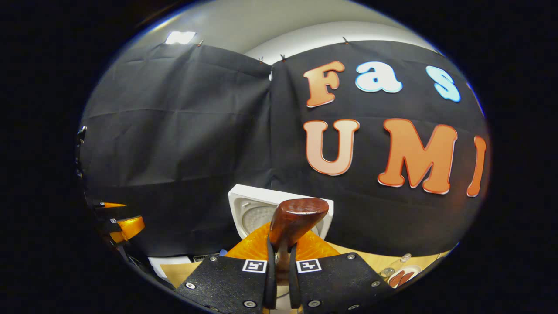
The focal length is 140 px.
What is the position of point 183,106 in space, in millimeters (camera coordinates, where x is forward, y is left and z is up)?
(619, 562, 360)

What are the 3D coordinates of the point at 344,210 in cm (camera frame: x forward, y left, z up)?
(59.5, -31.9, -28.2)

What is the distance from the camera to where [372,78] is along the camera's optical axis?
0.437m

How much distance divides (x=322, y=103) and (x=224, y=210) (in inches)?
40.90

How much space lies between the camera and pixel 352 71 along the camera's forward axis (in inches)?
19.76

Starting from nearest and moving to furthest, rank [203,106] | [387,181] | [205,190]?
[387,181] < [203,106] < [205,190]

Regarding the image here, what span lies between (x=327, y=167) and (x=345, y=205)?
0.786 ft

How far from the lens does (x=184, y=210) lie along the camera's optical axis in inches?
28.47

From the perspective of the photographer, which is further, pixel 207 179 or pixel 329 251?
pixel 207 179

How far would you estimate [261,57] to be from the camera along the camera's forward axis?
94.3 centimetres

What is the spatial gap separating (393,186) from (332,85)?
633 millimetres

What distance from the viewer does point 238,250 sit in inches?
3.14

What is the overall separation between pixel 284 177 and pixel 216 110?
2.199 ft

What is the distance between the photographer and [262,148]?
3.289 feet

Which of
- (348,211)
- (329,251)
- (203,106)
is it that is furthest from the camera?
(203,106)

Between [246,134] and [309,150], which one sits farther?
[246,134]

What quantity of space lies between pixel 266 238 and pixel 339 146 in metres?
0.619

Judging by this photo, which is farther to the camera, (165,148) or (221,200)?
(221,200)

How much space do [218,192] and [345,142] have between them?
2.837ft

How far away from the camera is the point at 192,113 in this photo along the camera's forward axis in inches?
26.27

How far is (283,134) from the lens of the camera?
3.020 feet

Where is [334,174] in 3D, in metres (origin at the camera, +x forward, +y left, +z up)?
(0.650, -0.271, -0.080)

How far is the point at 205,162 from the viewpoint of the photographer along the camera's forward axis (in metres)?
0.774
